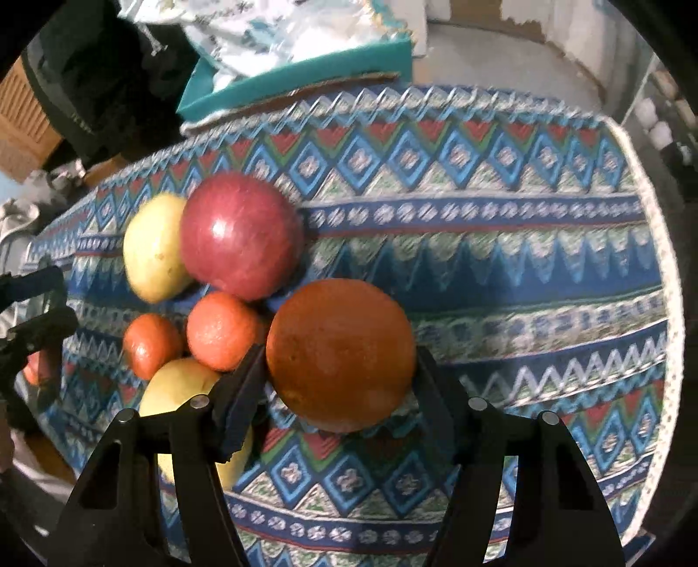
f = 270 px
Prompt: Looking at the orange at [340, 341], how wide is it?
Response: Approximately 0.056 metres.

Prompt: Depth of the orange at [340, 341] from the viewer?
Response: Somewhere near 0.088 metres.

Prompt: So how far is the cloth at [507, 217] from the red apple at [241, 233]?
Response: Somewhere around 0.158 metres.

